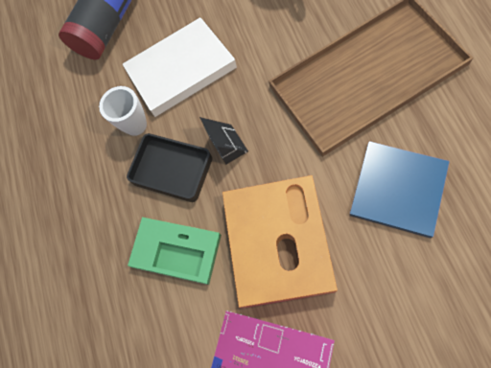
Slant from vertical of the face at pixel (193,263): 90°
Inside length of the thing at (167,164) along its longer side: 8.3 cm
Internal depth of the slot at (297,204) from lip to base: 0.7 cm
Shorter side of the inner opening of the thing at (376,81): 11.1 cm
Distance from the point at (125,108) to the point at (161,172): 9.5 cm
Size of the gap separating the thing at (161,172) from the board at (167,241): 3.1 cm
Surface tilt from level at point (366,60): 0°
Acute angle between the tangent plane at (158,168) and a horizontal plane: 0°
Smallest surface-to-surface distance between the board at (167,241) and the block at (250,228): 1.1 cm
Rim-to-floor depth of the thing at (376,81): 1.2 cm
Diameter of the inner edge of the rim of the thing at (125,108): 3.8 cm
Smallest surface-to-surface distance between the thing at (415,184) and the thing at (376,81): 1.7 cm
